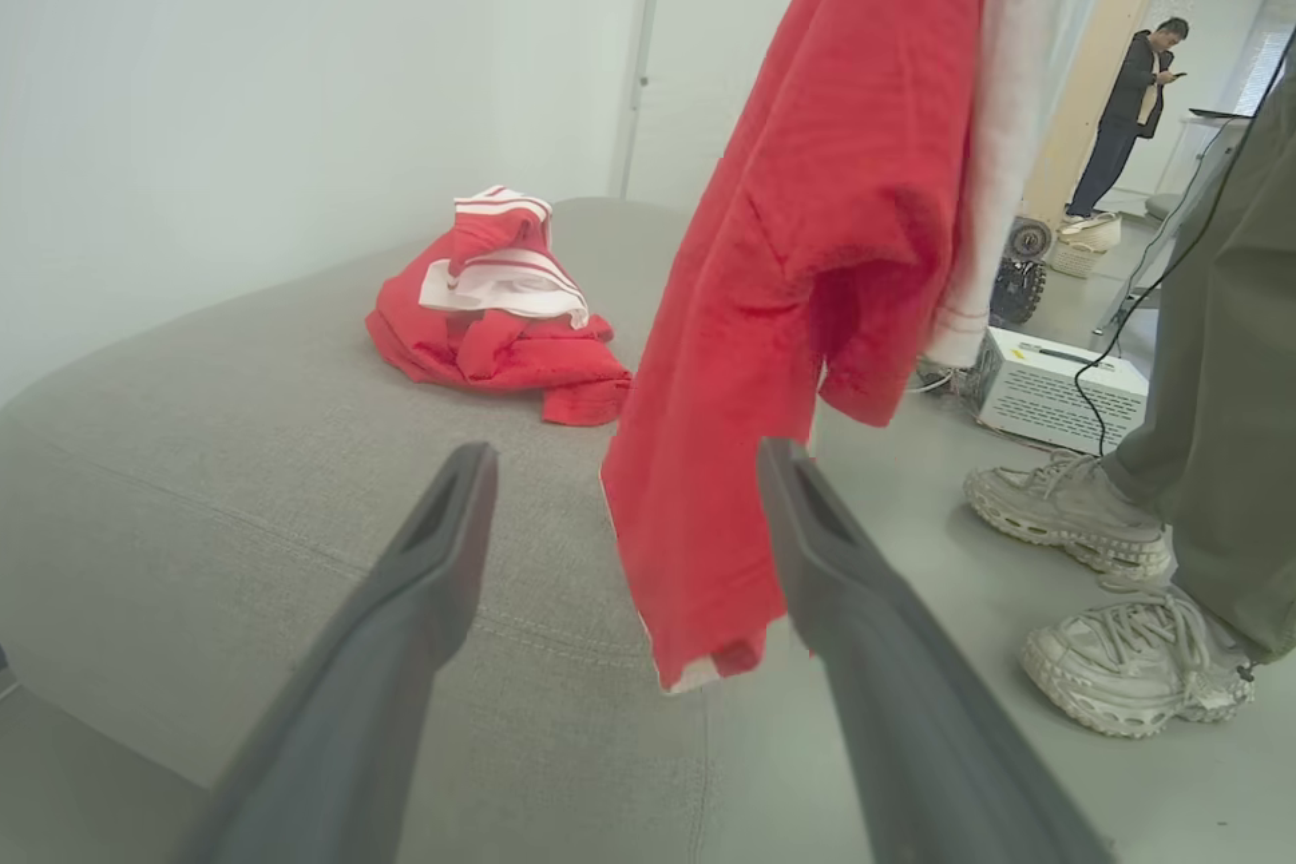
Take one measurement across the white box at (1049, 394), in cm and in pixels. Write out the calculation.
Actual span ≈ 20.1 cm
Edge pixels: (1037, 441), (1063, 344)
Span in the image = √((1063 - 1037)² + (441 - 344)²) = 100 px
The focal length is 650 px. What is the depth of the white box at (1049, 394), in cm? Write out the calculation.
Depth = focal length × actual span / span in the image = 650 × 20.1 / 100 = 130.7 cm
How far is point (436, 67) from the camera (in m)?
0.920
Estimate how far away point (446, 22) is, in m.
0.910
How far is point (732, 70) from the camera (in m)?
1.444
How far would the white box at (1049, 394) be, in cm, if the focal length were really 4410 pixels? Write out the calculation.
Depth = focal length × actual span / span in the image = 4410 × 20.1 / 100 = 886.4 cm
